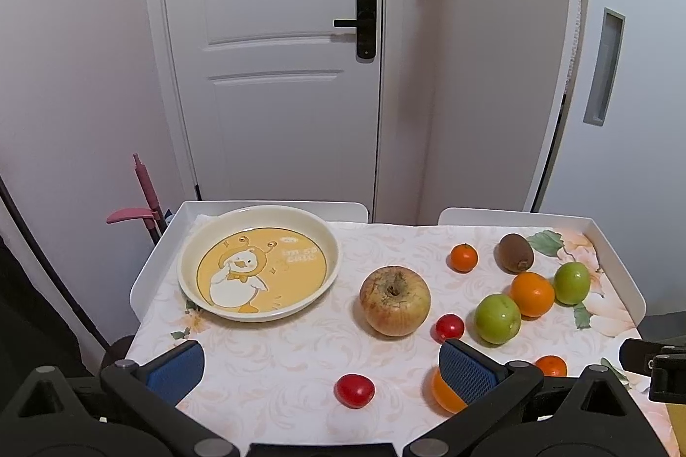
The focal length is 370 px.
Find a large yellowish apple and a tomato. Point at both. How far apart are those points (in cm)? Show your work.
Large yellowish apple: at (394, 301), depth ~ 34.4 cm
Tomato: at (354, 391), depth ~ 30.8 cm
Difference in the image plane ~ 8.6 cm
Depth difference = 34.4 - 30.8 = 3.6 cm
Straight-line distance = sqrt(difference in the image plane**2 + depth difference**2) = sqrt(8.6**2 + 3.6**2) = 9.3 cm
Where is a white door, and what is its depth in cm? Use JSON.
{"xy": [273, 67], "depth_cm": 114.4}
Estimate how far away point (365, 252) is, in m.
0.477
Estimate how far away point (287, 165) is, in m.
1.410
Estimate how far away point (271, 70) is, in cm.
115.0
